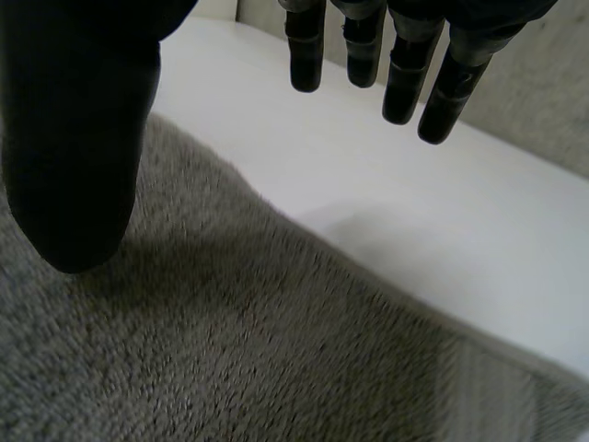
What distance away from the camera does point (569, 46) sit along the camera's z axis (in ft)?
1.516

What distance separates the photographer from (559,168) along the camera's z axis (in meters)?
0.494

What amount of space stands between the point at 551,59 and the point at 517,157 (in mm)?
132

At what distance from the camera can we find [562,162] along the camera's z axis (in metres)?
0.495

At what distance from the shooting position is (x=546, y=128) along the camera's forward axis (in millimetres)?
501

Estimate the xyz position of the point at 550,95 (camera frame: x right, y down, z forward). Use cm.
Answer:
(35.3, -16.7, 48.8)

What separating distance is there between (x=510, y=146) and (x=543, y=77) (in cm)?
9.7

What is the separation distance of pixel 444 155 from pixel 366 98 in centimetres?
17.9

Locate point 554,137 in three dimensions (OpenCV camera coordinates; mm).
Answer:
(364, -111, 497)

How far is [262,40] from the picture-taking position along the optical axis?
777mm

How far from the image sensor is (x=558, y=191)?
1.433 feet

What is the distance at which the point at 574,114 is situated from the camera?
0.475 meters

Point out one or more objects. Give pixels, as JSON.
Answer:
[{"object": "towel", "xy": [231, 350]}]

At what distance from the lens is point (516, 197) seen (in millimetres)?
411
